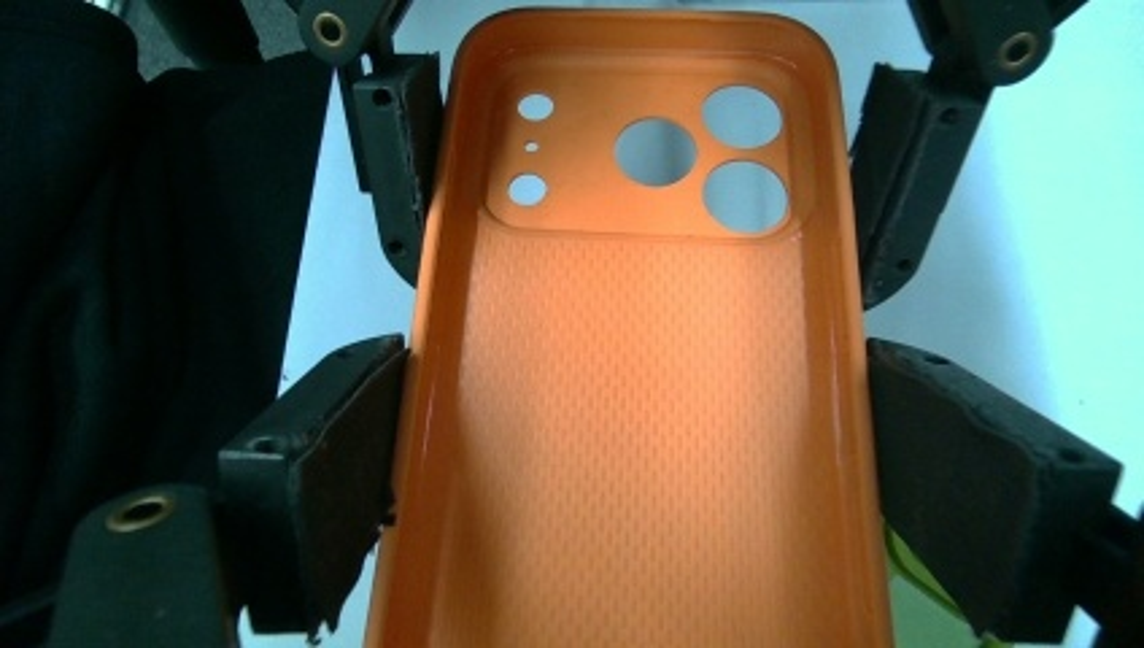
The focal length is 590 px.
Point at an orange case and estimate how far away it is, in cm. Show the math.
Pixel: (638, 498)
Edge pixels: (414, 329), (859, 329)
Apparent span = 859 - 414 = 445 px
Physical span: about 6.5 cm
Depth = focal length * physical span / apparent span = 590 * 6.5 / 445 = 8.6 cm
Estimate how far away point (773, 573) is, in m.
0.08
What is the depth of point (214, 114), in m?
0.31
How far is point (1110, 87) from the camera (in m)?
0.22
